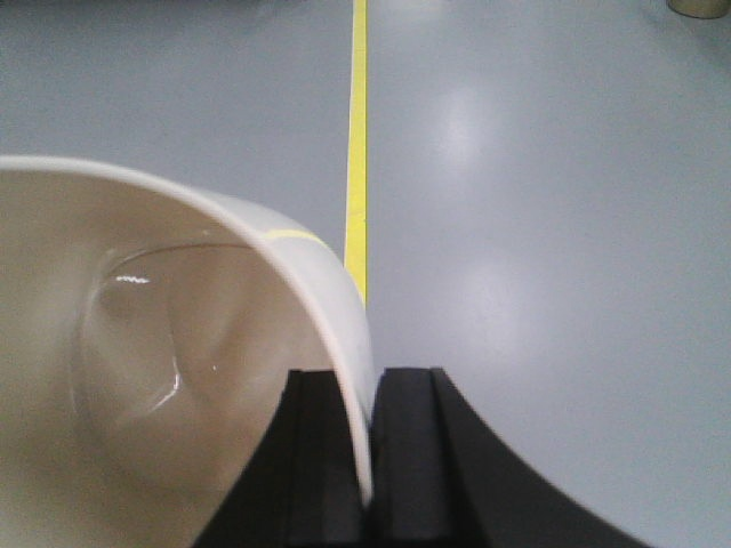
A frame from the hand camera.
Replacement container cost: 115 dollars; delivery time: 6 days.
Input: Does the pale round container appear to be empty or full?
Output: Empty
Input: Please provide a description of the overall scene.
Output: A pale, smooth, round container is seen close to the camera on the left, with dark gripper jaws at its rim. Beyond it lies a glossy grey surface marked with a straight yellow line. Part of a brownish rounded object is visible in the top right corner.
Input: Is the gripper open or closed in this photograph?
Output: Closed, on the container's rim
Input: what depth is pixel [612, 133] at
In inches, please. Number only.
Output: 68.9
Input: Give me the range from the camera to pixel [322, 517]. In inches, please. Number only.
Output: 3.2
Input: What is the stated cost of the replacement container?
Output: 115 dollars
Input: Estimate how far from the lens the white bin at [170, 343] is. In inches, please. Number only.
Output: 8.4
